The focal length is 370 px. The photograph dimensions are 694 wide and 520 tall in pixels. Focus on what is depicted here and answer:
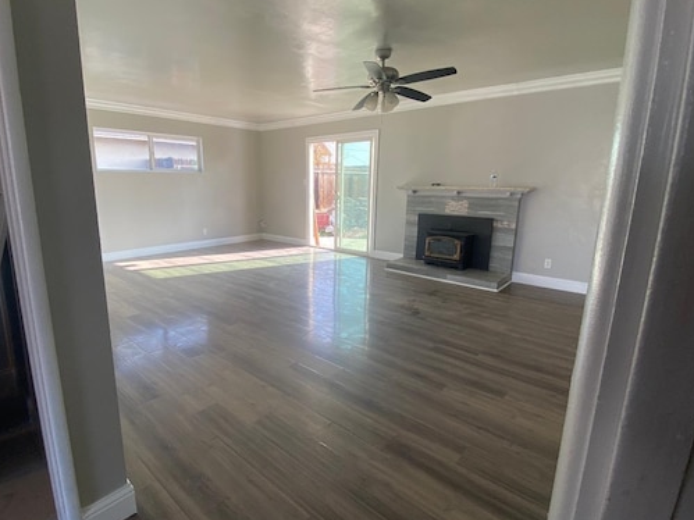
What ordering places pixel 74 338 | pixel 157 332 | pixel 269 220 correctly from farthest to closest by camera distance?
pixel 269 220 → pixel 157 332 → pixel 74 338

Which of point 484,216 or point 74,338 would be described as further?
point 484,216

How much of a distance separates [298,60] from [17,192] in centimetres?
328

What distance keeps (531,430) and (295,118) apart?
6.47m

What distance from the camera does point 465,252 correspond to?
5273mm

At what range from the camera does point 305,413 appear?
217 centimetres

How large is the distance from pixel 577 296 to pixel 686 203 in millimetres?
5012

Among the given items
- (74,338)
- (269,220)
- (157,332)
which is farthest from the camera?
(269,220)

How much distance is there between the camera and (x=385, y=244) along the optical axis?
6.38 m

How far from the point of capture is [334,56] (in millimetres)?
3579

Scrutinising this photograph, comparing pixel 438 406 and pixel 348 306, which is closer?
pixel 438 406

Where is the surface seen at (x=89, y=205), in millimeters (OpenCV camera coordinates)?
(-882, -188, 1169)

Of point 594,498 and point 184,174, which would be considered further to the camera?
point 184,174

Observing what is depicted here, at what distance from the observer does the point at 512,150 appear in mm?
5042

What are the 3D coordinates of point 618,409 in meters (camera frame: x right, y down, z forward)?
(0.26, 0.15, 0.39)

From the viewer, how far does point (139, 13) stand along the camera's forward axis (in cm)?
258

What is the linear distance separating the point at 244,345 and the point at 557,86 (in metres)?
4.61

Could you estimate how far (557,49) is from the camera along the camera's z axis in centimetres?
359

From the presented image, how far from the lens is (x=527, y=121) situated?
16.0 ft

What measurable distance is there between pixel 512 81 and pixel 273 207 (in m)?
4.98

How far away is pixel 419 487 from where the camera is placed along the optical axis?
1721 millimetres

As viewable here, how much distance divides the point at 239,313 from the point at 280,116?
14.9 ft

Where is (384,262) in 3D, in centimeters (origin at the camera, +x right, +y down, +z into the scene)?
(58, 3, 623)
